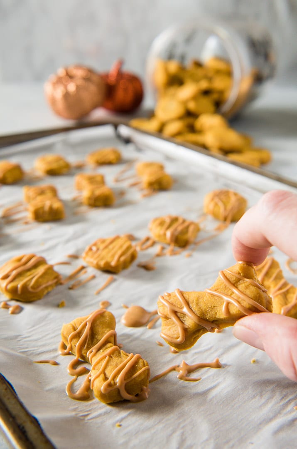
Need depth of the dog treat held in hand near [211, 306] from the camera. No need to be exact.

roughly 37 centimetres

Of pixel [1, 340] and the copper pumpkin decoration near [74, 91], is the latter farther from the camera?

yes

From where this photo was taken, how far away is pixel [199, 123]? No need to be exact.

roughly 68 centimetres

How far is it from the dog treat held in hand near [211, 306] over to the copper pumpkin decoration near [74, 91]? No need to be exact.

roughly 40 centimetres

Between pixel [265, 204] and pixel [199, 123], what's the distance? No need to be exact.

roughly 34 centimetres

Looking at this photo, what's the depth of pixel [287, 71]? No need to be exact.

roughly 98 centimetres

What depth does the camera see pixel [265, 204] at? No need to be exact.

roughly 35 centimetres

